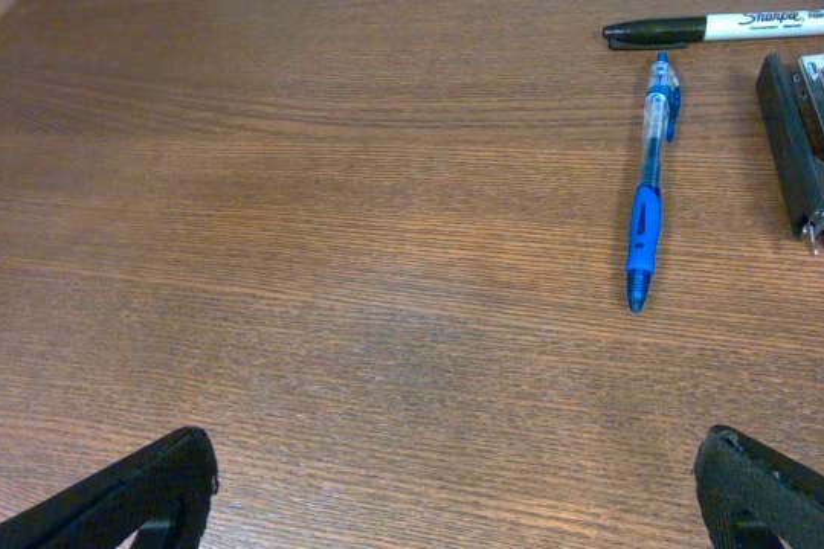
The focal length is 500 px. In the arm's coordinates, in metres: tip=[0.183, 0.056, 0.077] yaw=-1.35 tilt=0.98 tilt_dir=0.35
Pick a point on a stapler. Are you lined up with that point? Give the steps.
Stapler: at (821, 96)
Spot straight below the gripper: (509, 498)
Gap right in the picture ~ 0.140 m
Gap up in the picture ~ 0.151 m
Picture right, in the arm's axes = (cos(yaw), sin(yaw)) = (cos(-1.35), sin(-1.35)) = (0.219, -0.976)
Picture up, in the arm's axes = (-sin(yaw), cos(yaw)) = (0.976, 0.219)
Move = gap right * picture right + gap up * picture up = 0.140 * (0.219, -0.976) + 0.151 * (0.976, 0.219) = (0.178, -0.104) m
Goal = tip + move = (0.183, 0.056) + (0.178, -0.104) = (0.361, -0.048) m
Distance to move = sqrt(0.178**2 + (-0.104)**2) = 0.206 m
Lined up (within 0.02 m)? 0.206 >= 0.02, so no
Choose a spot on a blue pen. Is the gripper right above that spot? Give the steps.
Blue pen: at (663, 104)
Spot straight below the gripper: (509, 498)
Gap right in the picture ~ 0.081 m
Gap up in the picture ~ 0.168 m
Picture right, in the arm's axes = (cos(yaw), sin(yaw)) = (cos(-1.35), sin(-1.35)) = (0.219, -0.976)
Picture up, in the arm's axes = (-sin(yaw), cos(yaw)) = (0.976, 0.219)
Move = gap right * picture right + gap up * picture up = 0.081 * (0.219, -0.976) + 0.168 * (0.976, 0.219) = (0.182, -0.042) m
Goal = tip + move = (0.183, 0.056) + (0.182, -0.042) = (0.365, 0.014) m
Distance to move = sqrt(0.182**2 + (-0.042)**2) = 0.187 m
Lined up (within 0.02 m)? 0.187 >= 0.02, so no
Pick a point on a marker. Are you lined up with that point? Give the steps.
Marker: at (652, 32)
Spot straight below the gripper: (509, 498)
Gap right in the picture ~ 0.085 m
Gap up in the picture ~ 0.220 m
Picture right, in the arm's axes = (cos(yaw), sin(yaw)) = (cos(-1.35), sin(-1.35)) = (0.219, -0.976)
Picture up, in the arm's axes = (-sin(yaw), cos(yaw)) = (0.976, 0.219)
Move = gap right * picture right + gap up * picture up = 0.085 * (0.219, -0.976) + 0.220 * (0.976, 0.219) = (0.233, -0.035) m
Goal = tip + move = (0.183, 0.056) + (0.233, -0.035) = (0.416, 0.021) m
Distance to move = sqrt(0.233**2 + (-0.035)**2) = 0.236 m
Lined up (within 0.02 m)? 0.236 >= 0.02, so no
